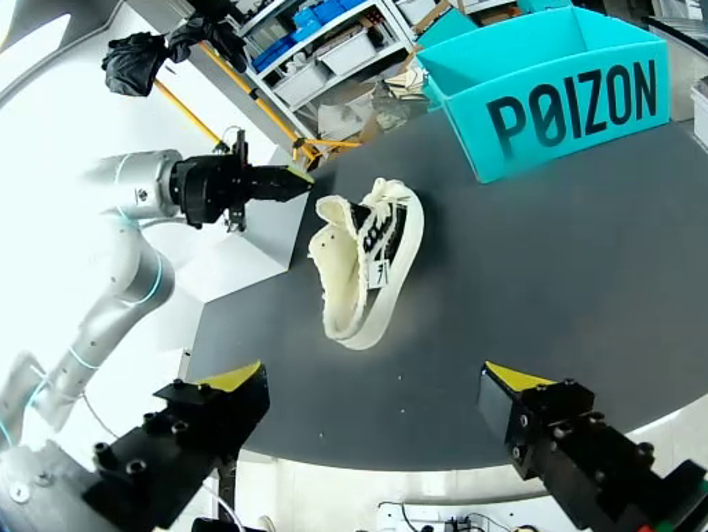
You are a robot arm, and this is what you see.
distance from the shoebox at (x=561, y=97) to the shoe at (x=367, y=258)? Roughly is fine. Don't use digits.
Thirty-four centimetres

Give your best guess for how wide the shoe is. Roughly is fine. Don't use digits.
Fourteen centimetres

